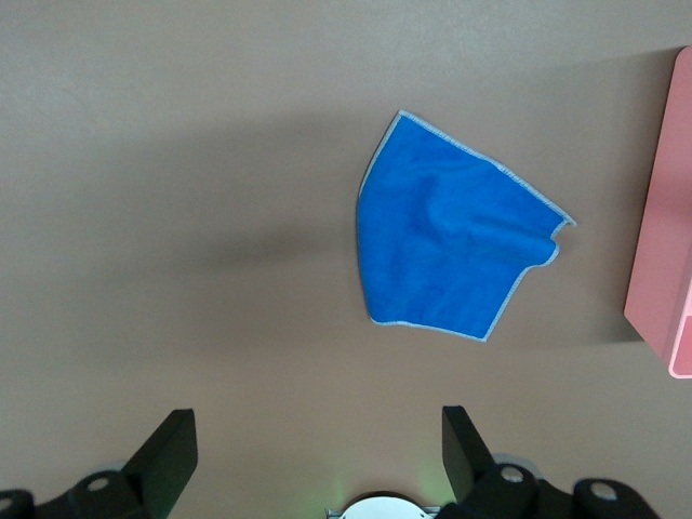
the limp blue cloth at pixel (452, 227) side relative to gripper (left/right) = right
fingertips to the limp blue cloth at pixel (452, 227) along approach axis (inches) = 11.7
vertical error from the tool axis to the limp blue cloth at pixel (452, 227), wrist view (inches; use signs: + is down) = -2.4
